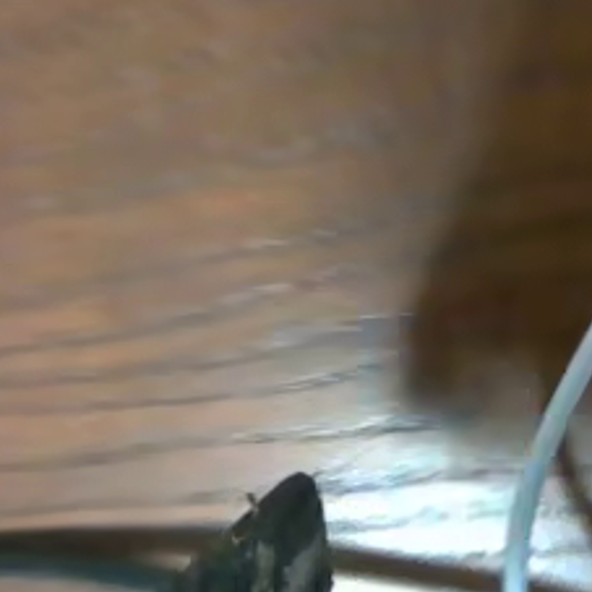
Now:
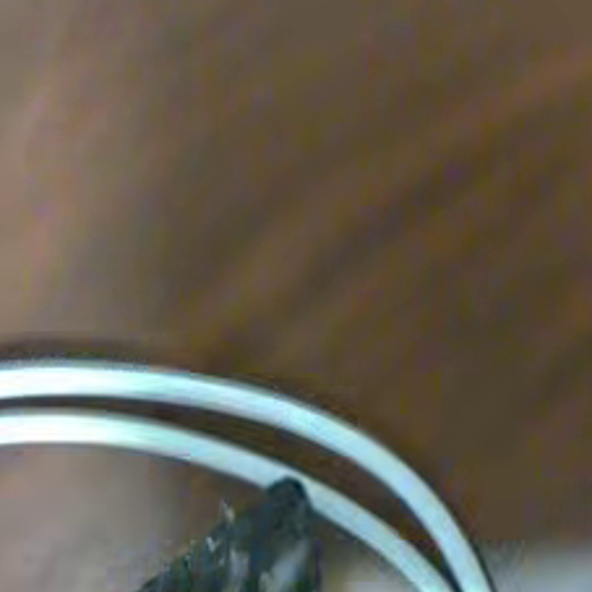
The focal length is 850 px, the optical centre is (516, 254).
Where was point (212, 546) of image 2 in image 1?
on the gripper
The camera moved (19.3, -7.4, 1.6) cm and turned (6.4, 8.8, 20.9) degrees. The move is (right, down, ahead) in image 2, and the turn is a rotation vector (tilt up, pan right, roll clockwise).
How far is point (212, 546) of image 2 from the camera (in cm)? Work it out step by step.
In image 1: it moves with the camera, so can't triangulate
Depth by eye ~ 8.0 cm
